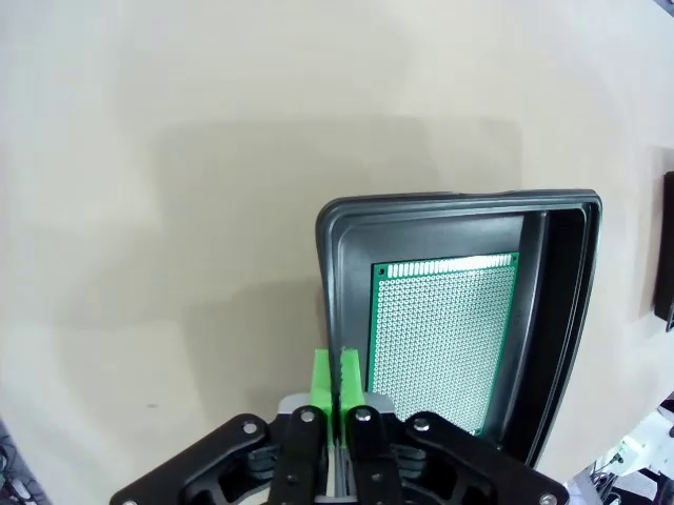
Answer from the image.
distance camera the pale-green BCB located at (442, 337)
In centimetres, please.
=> approx. 16.3cm
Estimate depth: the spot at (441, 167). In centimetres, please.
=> approx. 20.4cm
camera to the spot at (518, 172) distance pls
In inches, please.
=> approx. 8.8in
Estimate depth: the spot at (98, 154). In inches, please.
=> approx. 5.8in
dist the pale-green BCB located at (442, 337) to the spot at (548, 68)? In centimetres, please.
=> approx. 20.4cm
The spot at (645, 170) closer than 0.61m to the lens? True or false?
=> true
